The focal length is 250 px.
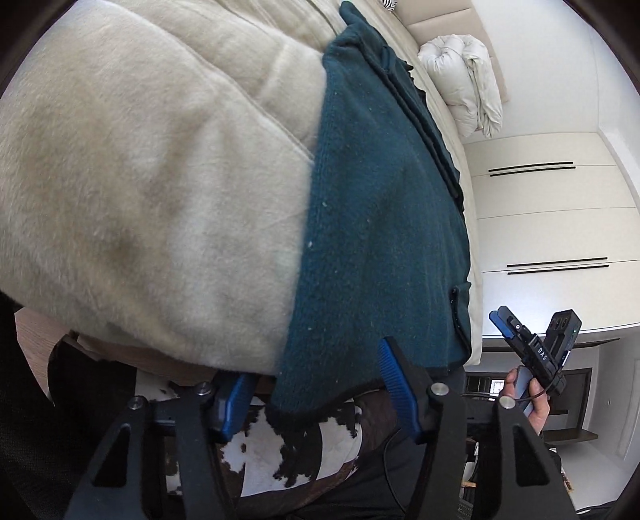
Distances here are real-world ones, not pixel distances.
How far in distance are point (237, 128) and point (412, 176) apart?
0.610ft

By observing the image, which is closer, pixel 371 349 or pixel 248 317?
pixel 248 317

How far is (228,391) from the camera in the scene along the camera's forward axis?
0.074 meters

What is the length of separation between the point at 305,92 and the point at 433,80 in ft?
4.663

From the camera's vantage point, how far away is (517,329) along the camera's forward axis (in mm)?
243

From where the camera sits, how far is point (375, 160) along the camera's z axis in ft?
0.491

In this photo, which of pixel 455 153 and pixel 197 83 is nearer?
pixel 197 83

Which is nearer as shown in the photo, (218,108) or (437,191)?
(218,108)

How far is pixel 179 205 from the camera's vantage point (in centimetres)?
5.8

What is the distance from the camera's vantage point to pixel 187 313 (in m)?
0.060

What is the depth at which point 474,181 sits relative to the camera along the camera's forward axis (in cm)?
186.2

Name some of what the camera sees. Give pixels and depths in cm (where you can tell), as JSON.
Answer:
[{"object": "rolled white duvet", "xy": [464, 80]}, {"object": "bed", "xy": [140, 192], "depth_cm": 4.8}, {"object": "wardrobe", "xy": [551, 223]}, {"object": "sweater", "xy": [380, 239], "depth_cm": 14.9}]

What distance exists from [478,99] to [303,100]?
5.051 ft

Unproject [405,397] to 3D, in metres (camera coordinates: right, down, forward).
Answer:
(0.030, 0.043, 0.075)

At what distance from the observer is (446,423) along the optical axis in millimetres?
55

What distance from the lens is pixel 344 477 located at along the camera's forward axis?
208 mm

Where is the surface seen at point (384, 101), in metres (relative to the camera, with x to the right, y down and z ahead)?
(0.067, -0.182, 0.203)

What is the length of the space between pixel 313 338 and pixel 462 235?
436 mm
